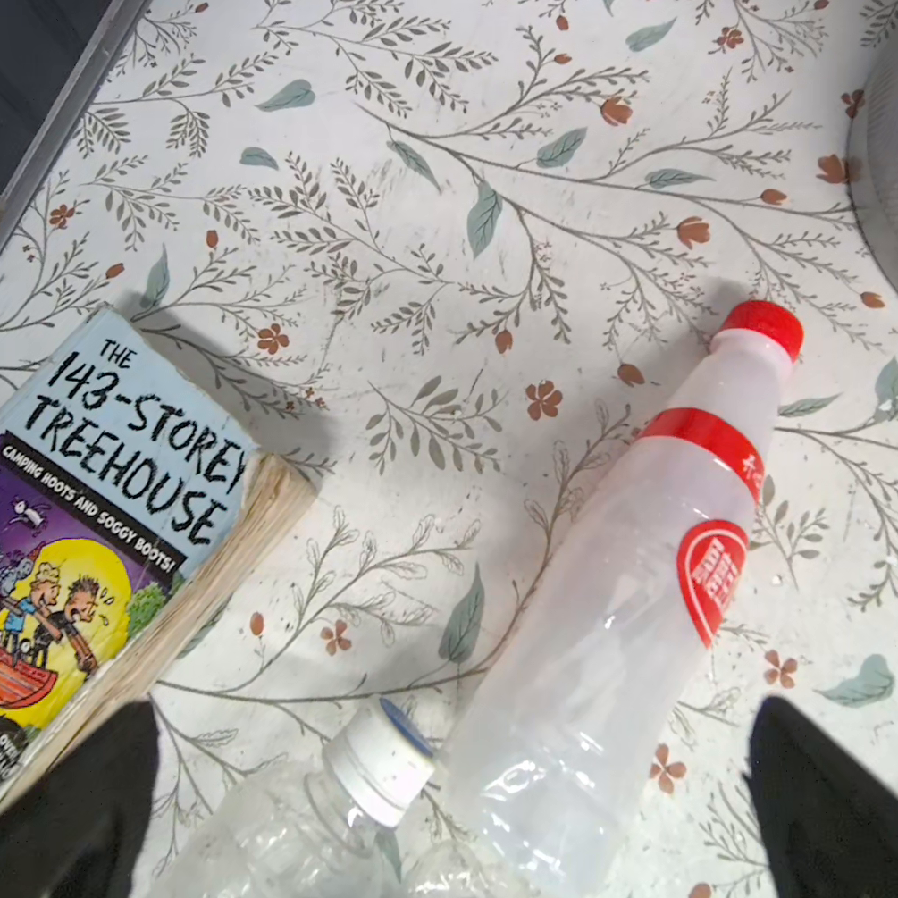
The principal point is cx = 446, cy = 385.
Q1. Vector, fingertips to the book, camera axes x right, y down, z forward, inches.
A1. (-6.0, 0.6, 5.3)

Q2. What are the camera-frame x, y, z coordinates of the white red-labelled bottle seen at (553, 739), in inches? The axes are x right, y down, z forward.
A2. (1.2, 3.7, 6.8)

